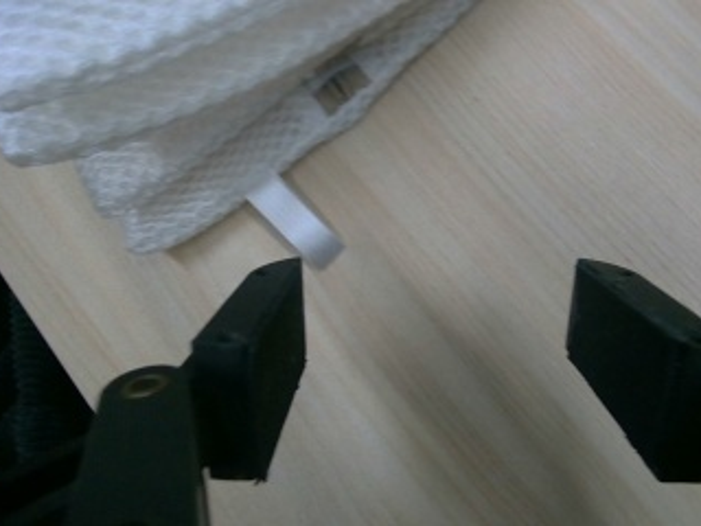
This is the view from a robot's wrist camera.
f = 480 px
| true width of the small white loop tag | 0.4 inches |
| real length of the small white loop tag | 1.3 inches |
| camera range to the small white loop tag | 5.7 inches |
